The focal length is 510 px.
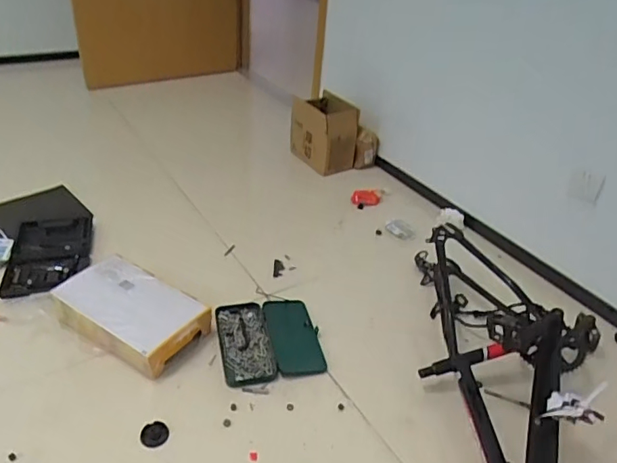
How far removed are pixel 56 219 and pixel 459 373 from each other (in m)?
1.200

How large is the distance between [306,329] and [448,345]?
0.351 m

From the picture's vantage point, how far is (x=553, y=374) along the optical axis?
1124mm

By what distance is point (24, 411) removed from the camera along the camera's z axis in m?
1.027

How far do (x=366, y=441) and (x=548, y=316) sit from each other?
0.489 meters

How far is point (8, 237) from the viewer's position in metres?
1.436

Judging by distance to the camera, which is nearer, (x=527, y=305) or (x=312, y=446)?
(x=312, y=446)

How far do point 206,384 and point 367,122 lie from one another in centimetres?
111.8

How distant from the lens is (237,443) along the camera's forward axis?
40.90 inches

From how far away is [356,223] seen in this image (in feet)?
5.556

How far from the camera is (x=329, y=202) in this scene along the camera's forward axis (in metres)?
1.750

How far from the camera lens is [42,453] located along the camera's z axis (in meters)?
0.979

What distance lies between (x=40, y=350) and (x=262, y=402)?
51.9cm

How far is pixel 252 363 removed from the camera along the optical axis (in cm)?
118.7

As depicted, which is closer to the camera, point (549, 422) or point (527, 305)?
point (549, 422)

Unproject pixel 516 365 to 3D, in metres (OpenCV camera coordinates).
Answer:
(0.503, 0.325, 1.223)

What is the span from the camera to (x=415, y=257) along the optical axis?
5.056 feet

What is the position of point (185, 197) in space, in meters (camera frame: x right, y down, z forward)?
(-0.428, -0.118, 1.751)

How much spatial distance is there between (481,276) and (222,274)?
0.745m

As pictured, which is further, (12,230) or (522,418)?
(12,230)

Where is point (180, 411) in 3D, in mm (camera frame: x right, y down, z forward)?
(-271, 383, 1073)

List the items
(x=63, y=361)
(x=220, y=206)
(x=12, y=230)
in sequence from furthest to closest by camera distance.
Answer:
1. (x=220, y=206)
2. (x=12, y=230)
3. (x=63, y=361)

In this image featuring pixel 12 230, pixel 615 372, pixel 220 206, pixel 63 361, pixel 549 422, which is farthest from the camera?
pixel 220 206
